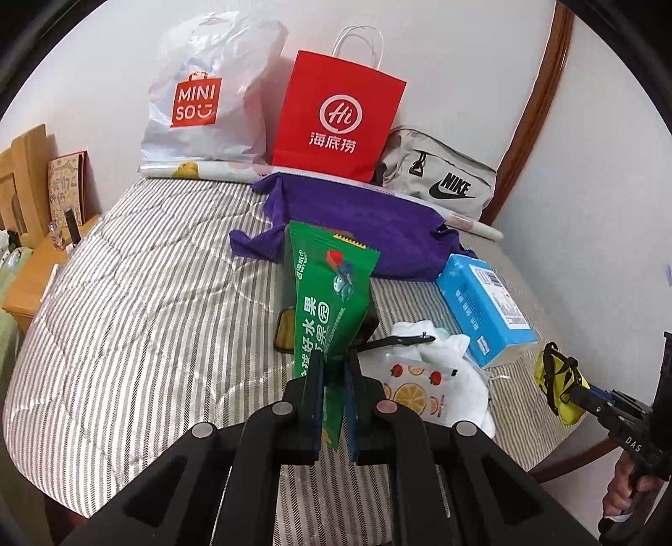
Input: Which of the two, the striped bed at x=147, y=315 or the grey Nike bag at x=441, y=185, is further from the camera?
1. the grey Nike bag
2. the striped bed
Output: 1. the grey Nike bag
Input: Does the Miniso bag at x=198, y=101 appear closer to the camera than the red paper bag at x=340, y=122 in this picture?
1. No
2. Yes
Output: 2. Yes
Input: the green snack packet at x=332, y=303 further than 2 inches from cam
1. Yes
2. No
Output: 1. Yes
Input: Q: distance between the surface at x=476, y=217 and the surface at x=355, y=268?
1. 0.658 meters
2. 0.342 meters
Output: 1. 0.658 meters
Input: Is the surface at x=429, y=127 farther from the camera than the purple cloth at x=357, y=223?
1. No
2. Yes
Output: 2. Yes
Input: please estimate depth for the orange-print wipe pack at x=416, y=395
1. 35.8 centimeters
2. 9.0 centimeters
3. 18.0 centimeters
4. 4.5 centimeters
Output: 3. 18.0 centimeters
